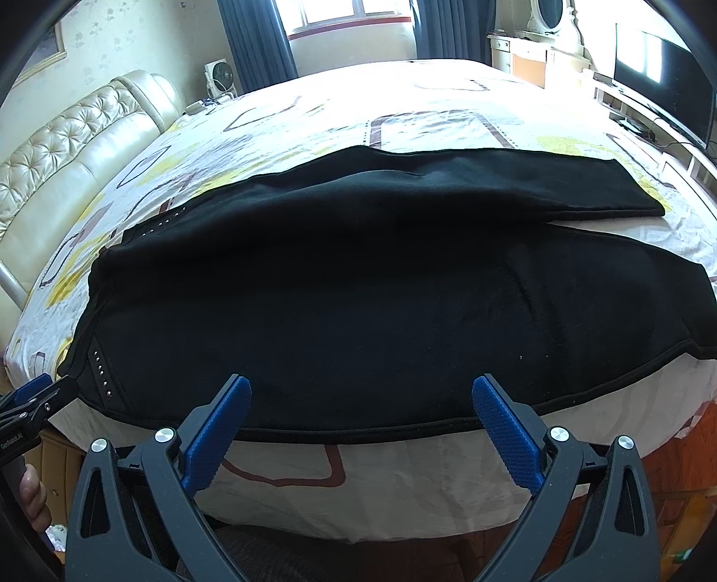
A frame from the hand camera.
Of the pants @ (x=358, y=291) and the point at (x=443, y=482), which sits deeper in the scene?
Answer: The pants @ (x=358, y=291).
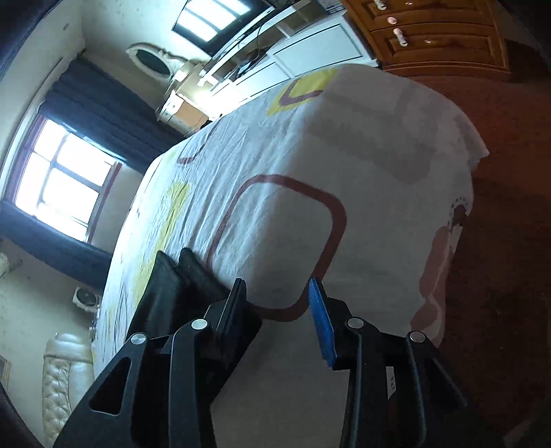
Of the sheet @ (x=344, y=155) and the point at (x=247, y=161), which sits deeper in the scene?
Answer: The point at (x=247, y=161).
